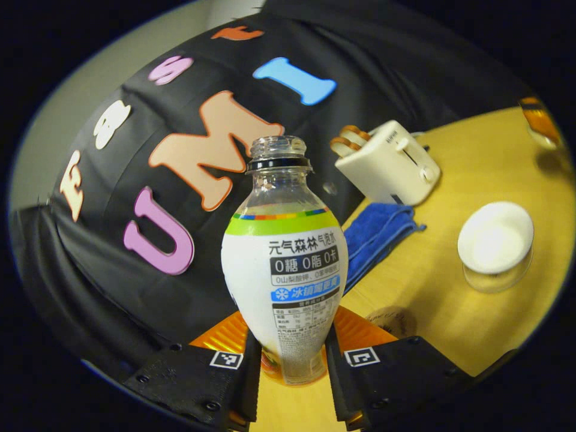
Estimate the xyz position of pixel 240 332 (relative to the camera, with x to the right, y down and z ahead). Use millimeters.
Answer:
(-28, 76, 89)

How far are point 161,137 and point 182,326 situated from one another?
730 mm

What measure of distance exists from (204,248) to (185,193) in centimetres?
19.3

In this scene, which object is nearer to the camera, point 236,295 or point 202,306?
point 236,295

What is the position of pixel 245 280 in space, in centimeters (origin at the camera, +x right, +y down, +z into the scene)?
(-1.8, 3.0, 7.2)

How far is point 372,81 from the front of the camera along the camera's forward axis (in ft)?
1.668

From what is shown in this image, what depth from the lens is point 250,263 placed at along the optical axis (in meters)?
0.071

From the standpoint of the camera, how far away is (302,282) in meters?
0.068

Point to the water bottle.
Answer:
[284, 264]

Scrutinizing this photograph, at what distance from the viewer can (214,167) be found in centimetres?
50.4

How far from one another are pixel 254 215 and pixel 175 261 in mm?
570

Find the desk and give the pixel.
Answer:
[447,300]

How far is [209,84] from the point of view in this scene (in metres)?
0.467

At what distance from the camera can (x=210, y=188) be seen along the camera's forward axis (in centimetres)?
50.8

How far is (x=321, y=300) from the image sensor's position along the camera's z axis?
0.074 meters

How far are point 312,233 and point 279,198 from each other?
0.021 meters

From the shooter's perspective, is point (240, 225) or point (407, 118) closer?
point (240, 225)

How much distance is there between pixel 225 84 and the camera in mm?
478
